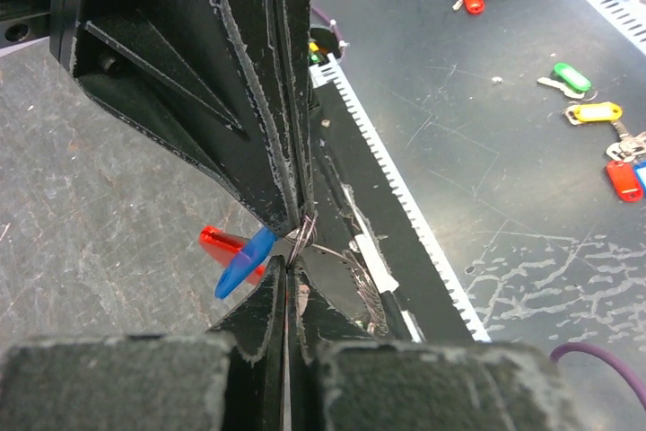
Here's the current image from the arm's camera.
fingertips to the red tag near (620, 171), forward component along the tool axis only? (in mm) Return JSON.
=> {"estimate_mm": 218}
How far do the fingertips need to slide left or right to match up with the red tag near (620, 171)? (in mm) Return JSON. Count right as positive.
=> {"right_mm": 357}
